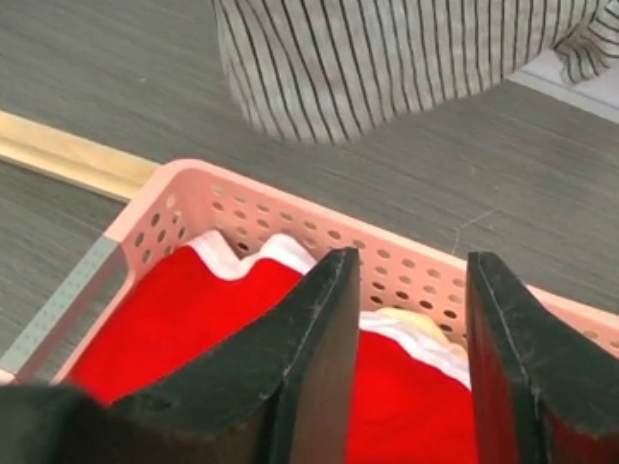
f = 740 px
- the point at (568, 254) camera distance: 49.3 centimetres
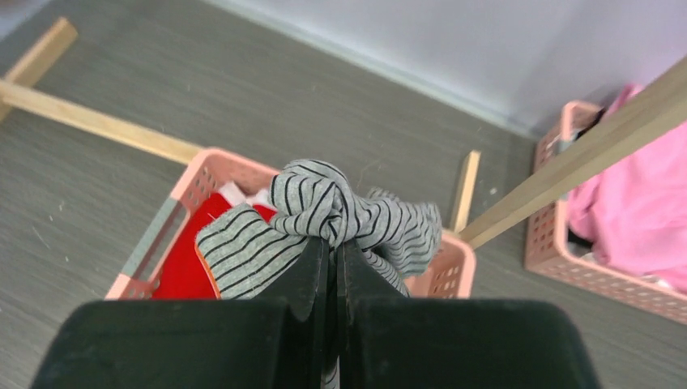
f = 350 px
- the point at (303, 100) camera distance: 49.5 centimetres
